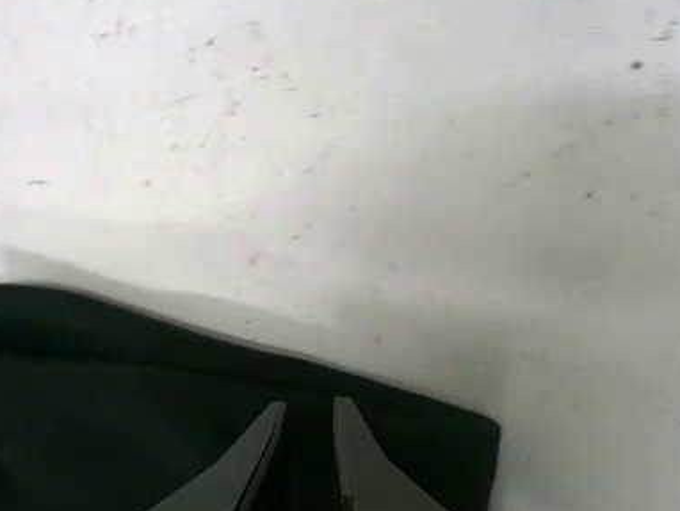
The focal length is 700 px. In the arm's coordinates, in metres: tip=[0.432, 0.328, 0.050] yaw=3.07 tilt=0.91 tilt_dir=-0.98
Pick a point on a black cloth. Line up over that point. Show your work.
Black cloth: at (84, 408)
Going straight down, the gripper lands at: (369, 391)
Offset right in the image ~ -0.094 m
Offset up in the image ~ -0.018 m
Image right, in the arm's axes = (cos(yaw), sin(yaw)) = (cos(3.07), sin(3.07)) = (-0.997, 0.072)
Image up, in the arm's axes = (-sin(yaw), cos(yaw)) = (-0.072, -0.997)
Move = offset right * image right + offset up * image up = -0.094 * (-0.997, 0.072) + (-0.018) * (-0.072, -0.997) = (0.095, 0.011) m
Goal = tip + move = (0.432, 0.328) + (0.095, 0.011) = (0.527, 0.339) m
Length of the move = sqrt(0.095**2 + 0.011**2) = 0.096 m
Already lined up (within 0.02 m)? 0.096 >= 0.02, so no
